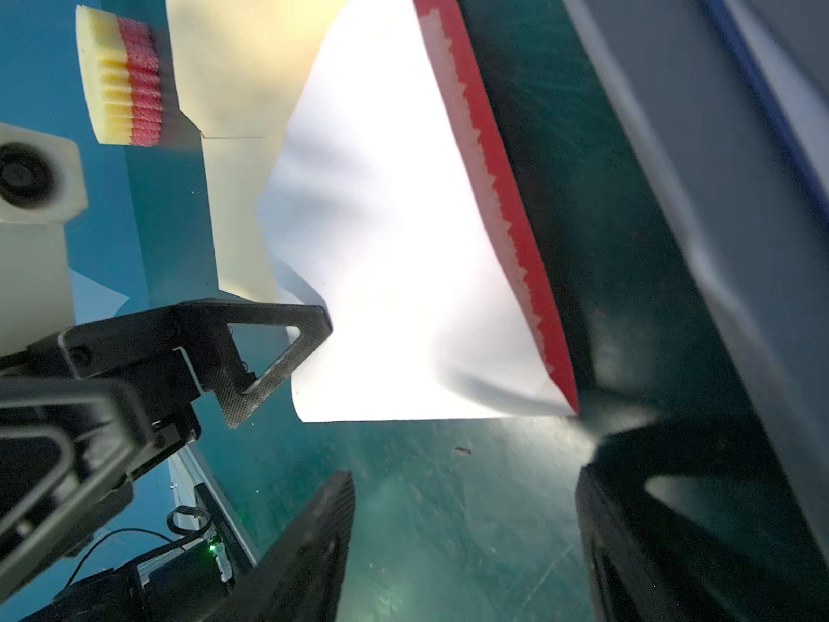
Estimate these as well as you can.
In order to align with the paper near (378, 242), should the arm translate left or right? left
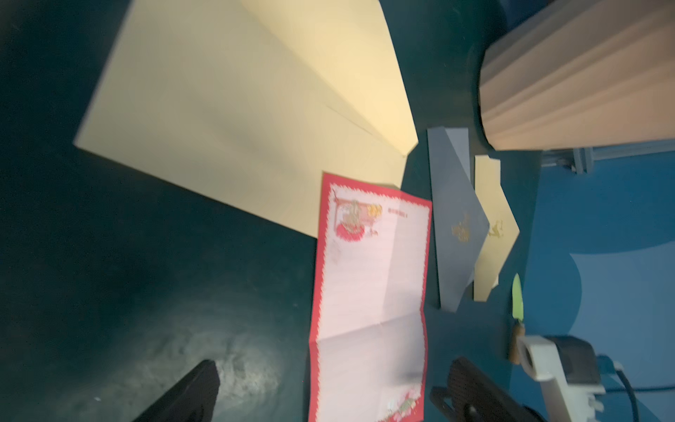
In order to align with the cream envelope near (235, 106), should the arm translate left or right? left
